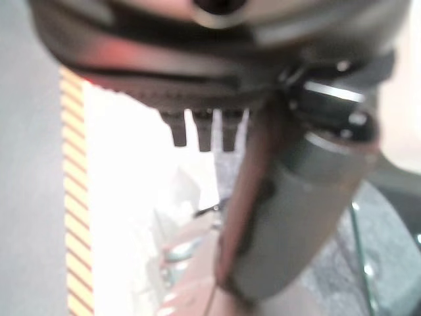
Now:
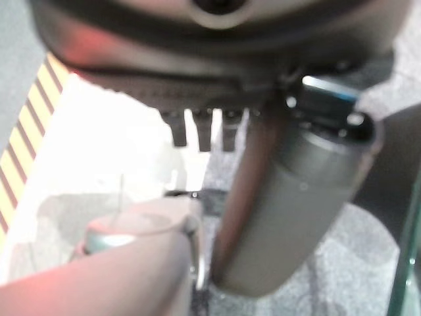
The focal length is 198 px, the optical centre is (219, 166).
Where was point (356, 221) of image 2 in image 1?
hidden
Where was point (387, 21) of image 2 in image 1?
on the gripper
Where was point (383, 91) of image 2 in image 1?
hidden
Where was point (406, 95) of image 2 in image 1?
hidden
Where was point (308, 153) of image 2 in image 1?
on the gripper
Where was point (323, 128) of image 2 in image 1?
on the gripper
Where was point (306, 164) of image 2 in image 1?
on the gripper
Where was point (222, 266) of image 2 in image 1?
on the gripper
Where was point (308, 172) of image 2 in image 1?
on the gripper
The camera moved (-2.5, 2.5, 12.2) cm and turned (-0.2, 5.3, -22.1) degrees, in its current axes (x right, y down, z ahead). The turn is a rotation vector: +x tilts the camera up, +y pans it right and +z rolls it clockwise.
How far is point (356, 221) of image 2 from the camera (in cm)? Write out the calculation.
Match in image 1: hidden, so can't triangulate
Depth by eye: about 51.7 cm
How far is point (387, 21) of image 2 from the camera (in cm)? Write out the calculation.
Match in image 1: it moves with the camera, so can't triangulate
Depth by eye: about 4.2 cm
